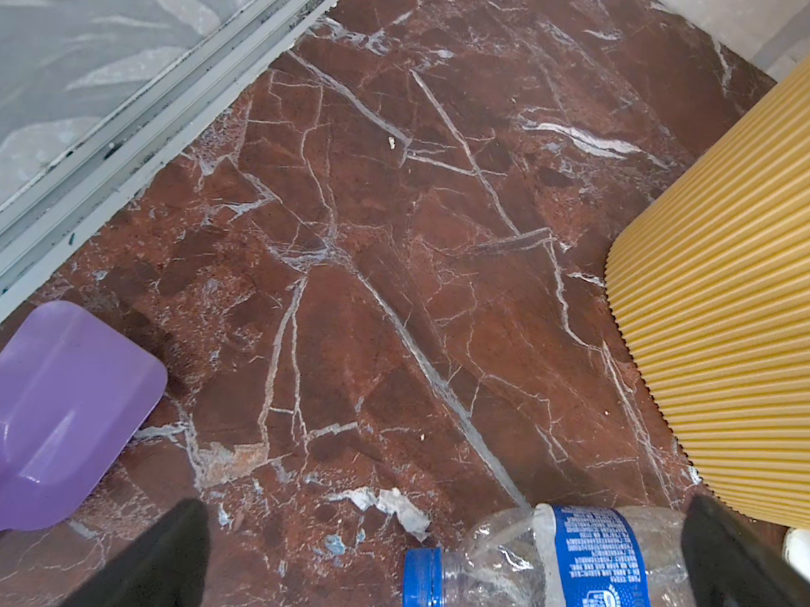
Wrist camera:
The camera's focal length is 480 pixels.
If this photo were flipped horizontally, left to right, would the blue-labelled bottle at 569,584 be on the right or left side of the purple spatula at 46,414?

Left.

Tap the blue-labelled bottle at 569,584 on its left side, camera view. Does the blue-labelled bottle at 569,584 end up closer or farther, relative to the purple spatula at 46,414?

Farther.

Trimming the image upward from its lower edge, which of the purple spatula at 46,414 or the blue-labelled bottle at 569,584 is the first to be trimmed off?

The blue-labelled bottle.

